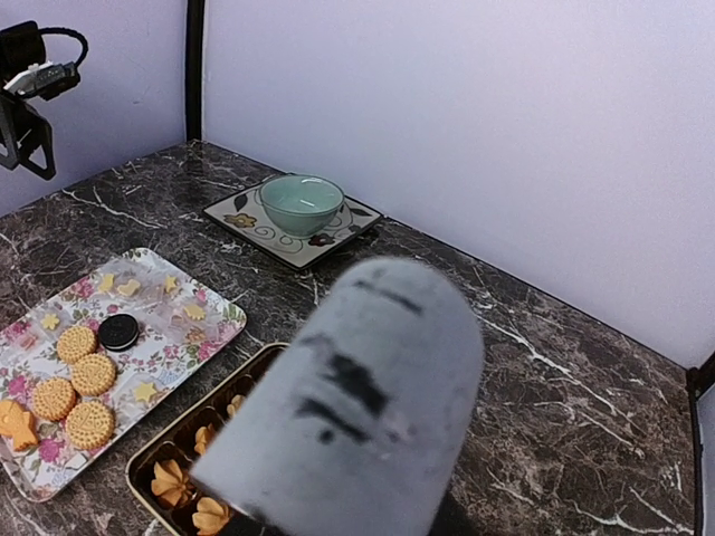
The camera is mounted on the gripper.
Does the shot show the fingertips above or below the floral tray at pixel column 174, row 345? below
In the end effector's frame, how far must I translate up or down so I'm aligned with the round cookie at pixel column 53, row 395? 13.8 centimetres down
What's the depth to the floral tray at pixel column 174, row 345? 36.5 centimetres
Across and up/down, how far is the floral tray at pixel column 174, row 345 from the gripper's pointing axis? 18.0 centimetres to the left and 14.2 centimetres down
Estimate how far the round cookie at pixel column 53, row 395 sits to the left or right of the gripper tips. 27.8 centimetres to the left
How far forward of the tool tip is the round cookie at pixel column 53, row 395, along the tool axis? 13.2 centimetres
